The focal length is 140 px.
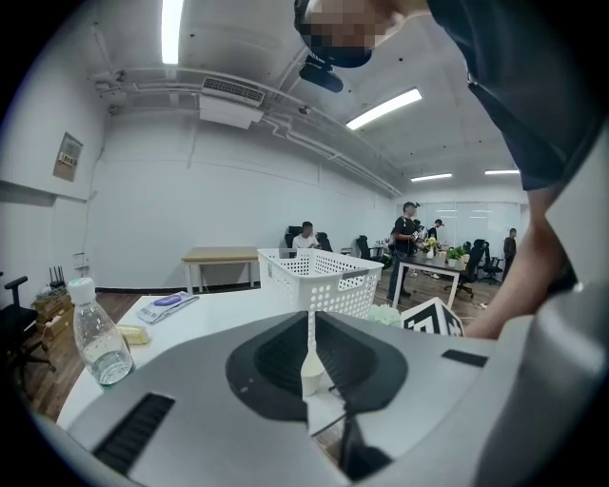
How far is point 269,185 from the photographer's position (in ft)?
8.493

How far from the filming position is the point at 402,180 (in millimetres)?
4723

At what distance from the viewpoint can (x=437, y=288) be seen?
2.377 m

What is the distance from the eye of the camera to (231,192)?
2.210 metres

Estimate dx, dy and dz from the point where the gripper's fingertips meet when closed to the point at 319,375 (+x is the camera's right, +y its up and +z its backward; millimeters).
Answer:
(17, -228, -128)

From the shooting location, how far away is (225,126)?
1966mm

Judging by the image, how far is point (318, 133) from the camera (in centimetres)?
281.1

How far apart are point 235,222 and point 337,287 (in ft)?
8.009

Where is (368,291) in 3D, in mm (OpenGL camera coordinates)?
(150, -121, -325)

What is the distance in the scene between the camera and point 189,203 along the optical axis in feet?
6.030

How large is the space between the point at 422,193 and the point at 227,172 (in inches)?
227.43

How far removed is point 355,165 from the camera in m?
3.072

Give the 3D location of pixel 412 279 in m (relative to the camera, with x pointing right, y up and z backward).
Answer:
(2.669, -0.944, -3.112)

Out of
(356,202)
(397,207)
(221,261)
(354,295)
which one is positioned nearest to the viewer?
(354,295)

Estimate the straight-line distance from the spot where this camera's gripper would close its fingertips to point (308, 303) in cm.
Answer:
14.6

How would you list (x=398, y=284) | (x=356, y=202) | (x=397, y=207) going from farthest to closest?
(x=397, y=207), (x=356, y=202), (x=398, y=284)

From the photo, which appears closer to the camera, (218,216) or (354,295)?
(354,295)

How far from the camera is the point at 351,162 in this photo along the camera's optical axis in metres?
2.954

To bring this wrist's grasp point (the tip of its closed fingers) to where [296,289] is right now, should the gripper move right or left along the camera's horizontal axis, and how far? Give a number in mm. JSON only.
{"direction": "left", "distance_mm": 26}

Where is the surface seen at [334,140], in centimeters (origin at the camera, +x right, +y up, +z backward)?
(67.0, 251.2, -307.4)

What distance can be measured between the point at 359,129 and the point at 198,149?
3.495 m

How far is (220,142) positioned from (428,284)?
5131 mm

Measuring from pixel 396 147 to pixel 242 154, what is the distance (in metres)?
4.067

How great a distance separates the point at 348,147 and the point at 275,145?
2.009 metres

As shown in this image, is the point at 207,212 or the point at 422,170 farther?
the point at 422,170

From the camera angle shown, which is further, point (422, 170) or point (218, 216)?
point (422, 170)

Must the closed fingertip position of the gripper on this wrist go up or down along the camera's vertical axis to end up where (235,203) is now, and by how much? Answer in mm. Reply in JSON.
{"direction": "up", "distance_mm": 723}
